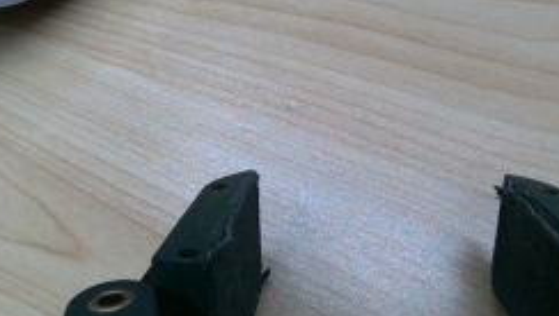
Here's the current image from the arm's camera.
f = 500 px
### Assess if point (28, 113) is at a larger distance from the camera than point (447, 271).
Yes

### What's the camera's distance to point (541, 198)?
I'd estimate 0.079 m.

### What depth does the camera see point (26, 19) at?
It's 0.160 m away.

